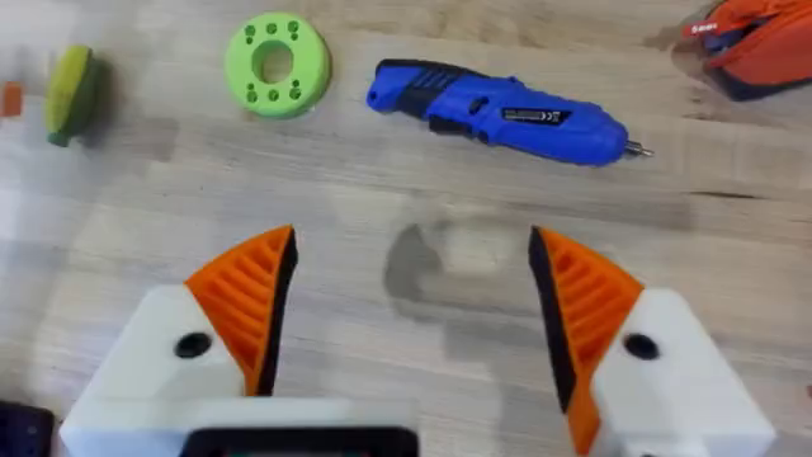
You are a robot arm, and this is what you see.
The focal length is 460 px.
What would you say the width of the blue screwdriver is (inches)? Tell me briefly.
The span of the blue screwdriver from edge to edge is 2 inches.
real length of the blue screwdriver (inches)? Tell me briefly.
Tip to tip, the blue screwdriver measures about 9 inches.
How far is the green disc from where the picture was taken (inches)? Tell me briefly.
In this image, the depth of the green disc is roughly 16 inches.
